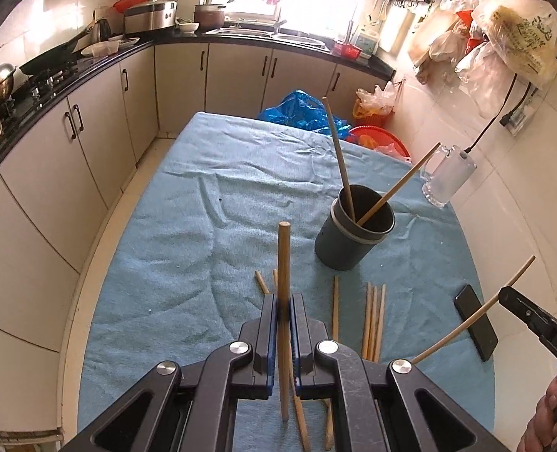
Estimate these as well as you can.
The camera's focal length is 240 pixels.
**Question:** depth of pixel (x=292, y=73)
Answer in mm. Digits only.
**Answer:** 1169

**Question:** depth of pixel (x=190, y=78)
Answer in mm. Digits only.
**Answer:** 1187

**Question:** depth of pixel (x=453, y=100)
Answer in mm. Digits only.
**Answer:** 629

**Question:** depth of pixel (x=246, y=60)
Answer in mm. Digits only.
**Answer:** 1109

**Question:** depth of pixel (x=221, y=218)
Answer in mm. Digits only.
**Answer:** 345

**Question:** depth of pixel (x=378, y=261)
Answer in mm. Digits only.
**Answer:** 362

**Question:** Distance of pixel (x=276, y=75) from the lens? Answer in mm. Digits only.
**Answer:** 1185

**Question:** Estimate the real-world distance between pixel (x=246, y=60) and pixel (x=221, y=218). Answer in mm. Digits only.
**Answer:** 1218

